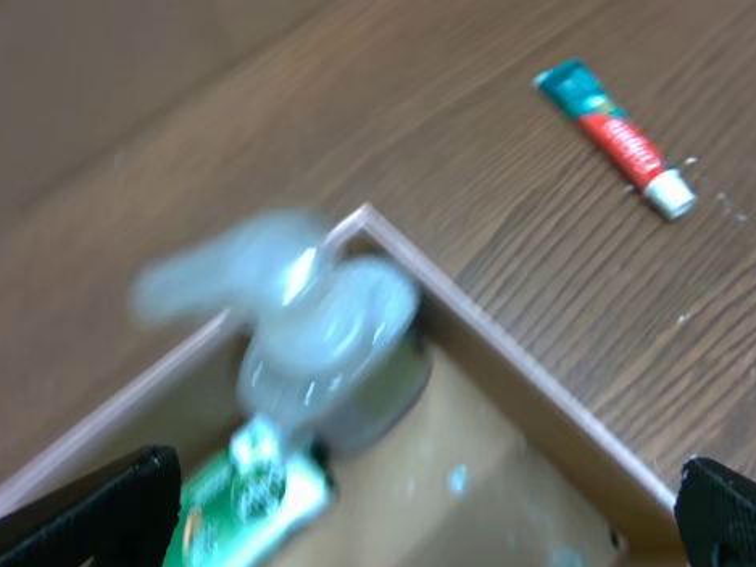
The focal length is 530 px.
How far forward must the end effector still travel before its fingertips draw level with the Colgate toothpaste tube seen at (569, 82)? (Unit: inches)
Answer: 12.9 in
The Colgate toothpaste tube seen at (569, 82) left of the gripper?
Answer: no
